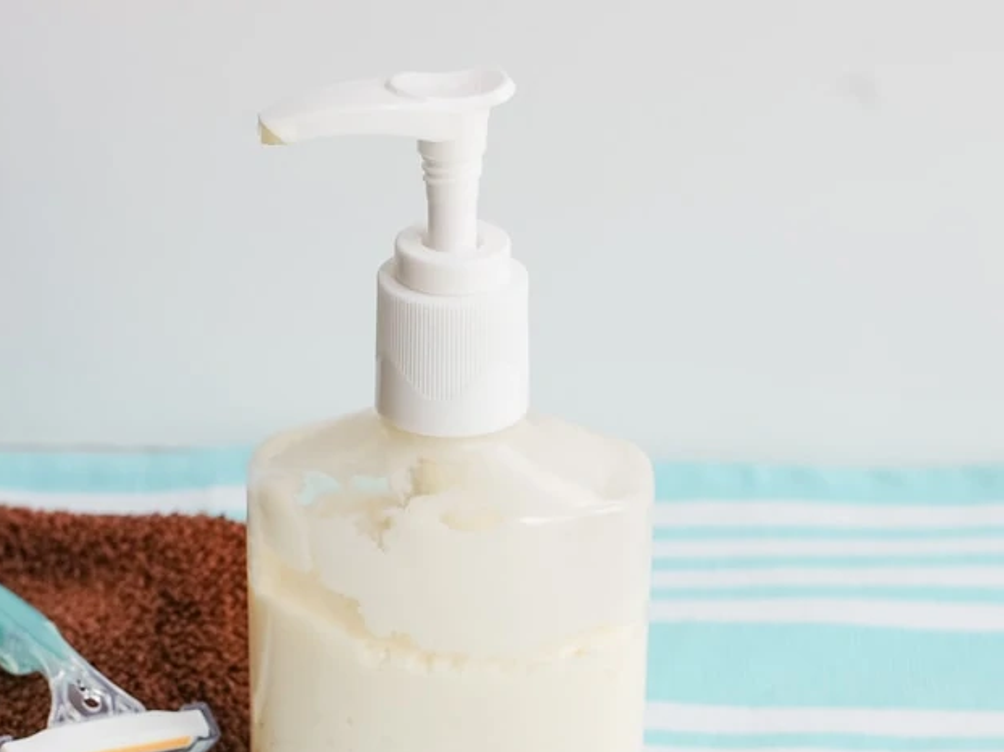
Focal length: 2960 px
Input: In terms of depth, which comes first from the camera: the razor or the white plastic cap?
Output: The white plastic cap.
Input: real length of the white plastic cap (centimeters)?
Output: 6.4 cm.
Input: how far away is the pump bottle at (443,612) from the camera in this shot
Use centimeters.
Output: 53.2 cm.
